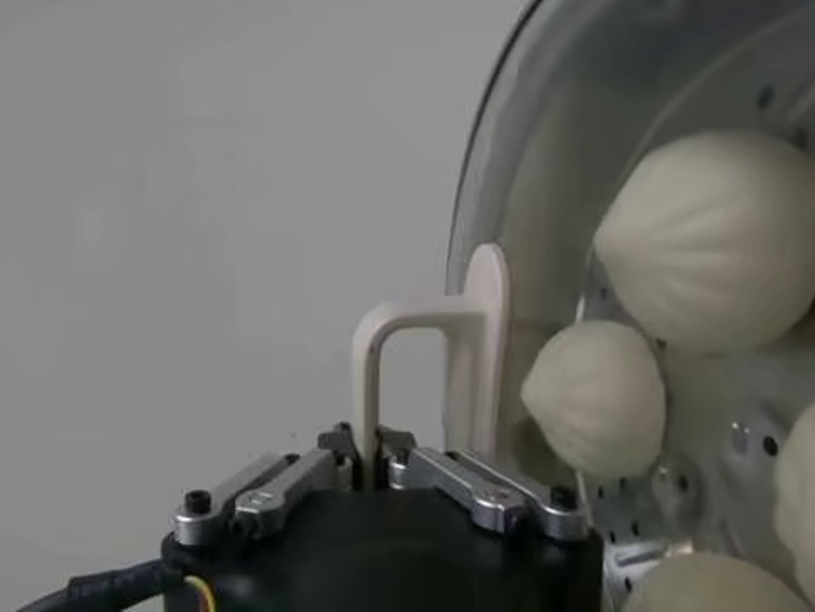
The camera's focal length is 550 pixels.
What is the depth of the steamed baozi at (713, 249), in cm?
17.5
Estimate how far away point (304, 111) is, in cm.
47.7
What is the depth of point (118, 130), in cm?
47.2
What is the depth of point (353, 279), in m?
0.501
